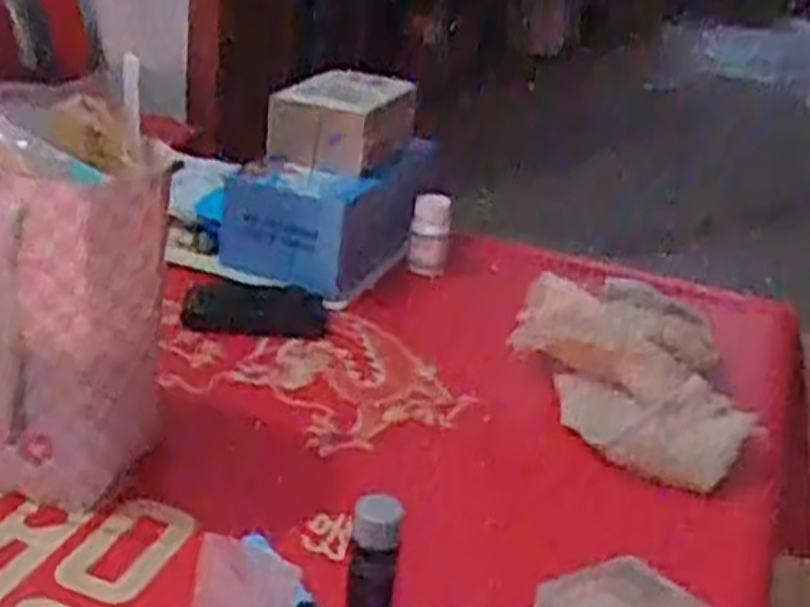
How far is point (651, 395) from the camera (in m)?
0.747
